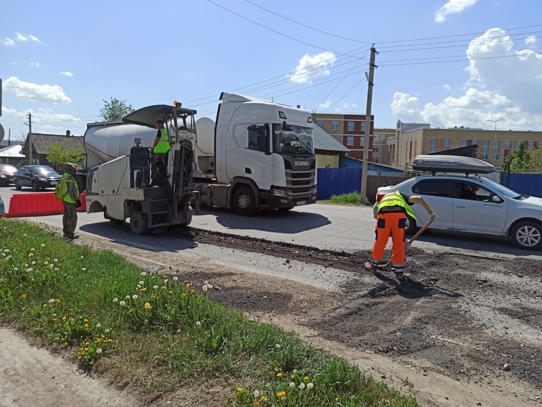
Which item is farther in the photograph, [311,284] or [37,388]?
[311,284]

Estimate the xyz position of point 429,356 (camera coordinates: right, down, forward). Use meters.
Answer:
(1.54, 1.49, 4.19)

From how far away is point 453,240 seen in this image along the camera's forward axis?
33.2ft

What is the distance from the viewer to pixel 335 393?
307 cm

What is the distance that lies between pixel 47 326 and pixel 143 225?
606cm

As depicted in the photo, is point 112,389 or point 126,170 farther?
point 126,170

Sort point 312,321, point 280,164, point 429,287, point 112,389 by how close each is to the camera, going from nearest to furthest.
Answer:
point 112,389 → point 312,321 → point 429,287 → point 280,164

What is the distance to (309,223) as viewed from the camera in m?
12.7

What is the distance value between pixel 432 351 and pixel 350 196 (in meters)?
18.1

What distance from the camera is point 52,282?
535 centimetres

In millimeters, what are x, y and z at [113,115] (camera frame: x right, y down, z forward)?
(-14456, -8066, 39438)

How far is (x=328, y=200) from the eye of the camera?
23375mm

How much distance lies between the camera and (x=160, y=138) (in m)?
10.3

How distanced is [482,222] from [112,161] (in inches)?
354

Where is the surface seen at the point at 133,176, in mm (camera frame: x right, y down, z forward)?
(-3327, -642, 10383)

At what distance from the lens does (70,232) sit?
1003 centimetres

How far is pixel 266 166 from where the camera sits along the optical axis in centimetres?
1309

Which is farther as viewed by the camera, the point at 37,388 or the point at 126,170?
the point at 126,170

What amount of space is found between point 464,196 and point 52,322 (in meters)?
8.90

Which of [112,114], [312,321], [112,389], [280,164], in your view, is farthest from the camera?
[112,114]

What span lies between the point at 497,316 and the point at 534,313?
0.53 metres

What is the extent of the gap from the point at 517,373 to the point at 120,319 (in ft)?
12.4

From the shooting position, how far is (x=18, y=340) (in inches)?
168
